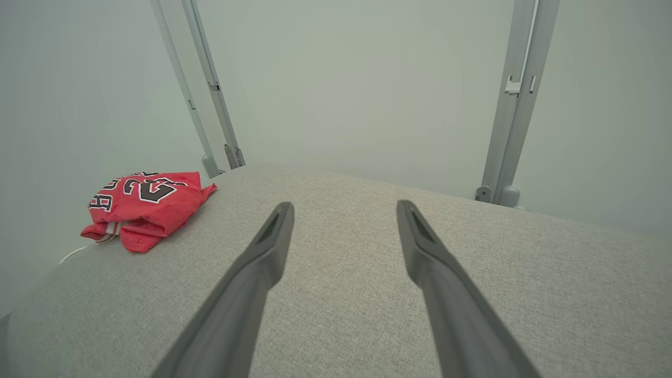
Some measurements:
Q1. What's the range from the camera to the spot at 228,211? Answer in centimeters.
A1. 43.5cm.

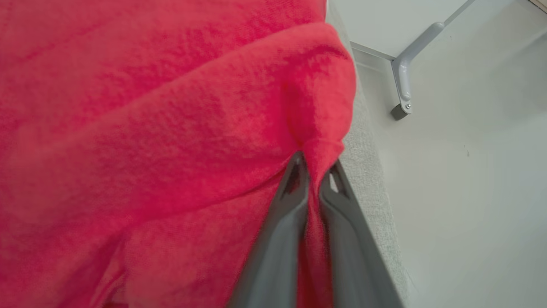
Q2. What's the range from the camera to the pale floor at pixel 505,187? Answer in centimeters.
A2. 97.2cm.

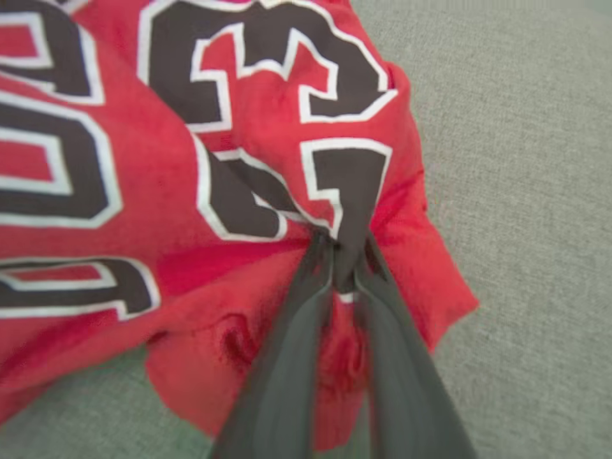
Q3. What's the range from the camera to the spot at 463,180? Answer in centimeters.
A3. 12.2cm.

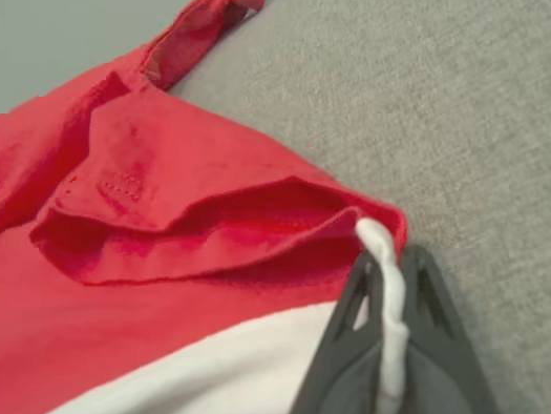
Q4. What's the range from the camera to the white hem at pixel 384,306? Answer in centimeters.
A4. 8.3cm.

